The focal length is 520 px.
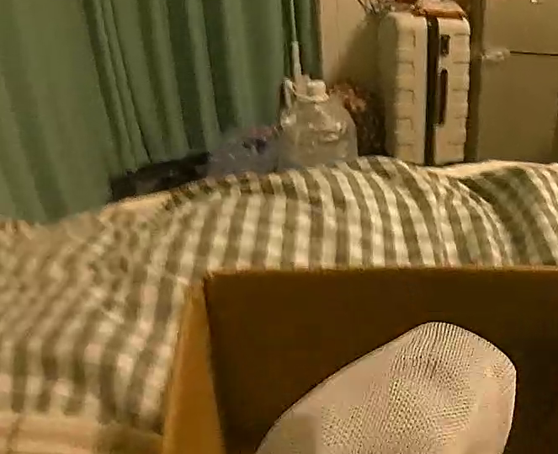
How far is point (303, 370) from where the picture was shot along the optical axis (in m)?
0.225

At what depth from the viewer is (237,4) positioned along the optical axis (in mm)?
2026

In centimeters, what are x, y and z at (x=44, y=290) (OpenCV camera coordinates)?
(-15.3, 3.3, 31.0)

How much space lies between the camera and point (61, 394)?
23.6cm

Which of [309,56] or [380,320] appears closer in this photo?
[380,320]

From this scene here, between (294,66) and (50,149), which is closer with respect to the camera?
(50,149)

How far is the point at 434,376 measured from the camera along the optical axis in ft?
0.351

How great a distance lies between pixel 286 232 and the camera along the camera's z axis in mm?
355

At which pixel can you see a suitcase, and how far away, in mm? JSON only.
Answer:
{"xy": [423, 82], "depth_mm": 1738}

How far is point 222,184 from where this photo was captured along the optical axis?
446mm

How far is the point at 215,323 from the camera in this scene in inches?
8.30

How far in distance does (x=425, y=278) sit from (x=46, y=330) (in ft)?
0.658

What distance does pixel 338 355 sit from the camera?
0.222m

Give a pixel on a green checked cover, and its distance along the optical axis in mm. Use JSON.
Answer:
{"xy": [389, 228], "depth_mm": 377}

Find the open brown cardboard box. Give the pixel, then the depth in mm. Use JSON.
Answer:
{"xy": [305, 311], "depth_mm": 209}

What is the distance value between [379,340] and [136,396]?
11.9 cm

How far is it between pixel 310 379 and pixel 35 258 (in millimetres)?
240

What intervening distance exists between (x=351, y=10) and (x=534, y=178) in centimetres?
182.8

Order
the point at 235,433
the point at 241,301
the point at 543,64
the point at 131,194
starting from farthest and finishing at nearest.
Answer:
the point at 131,194
the point at 543,64
the point at 235,433
the point at 241,301

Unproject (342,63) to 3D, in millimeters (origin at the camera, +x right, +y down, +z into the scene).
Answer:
(246, -707, 2139)
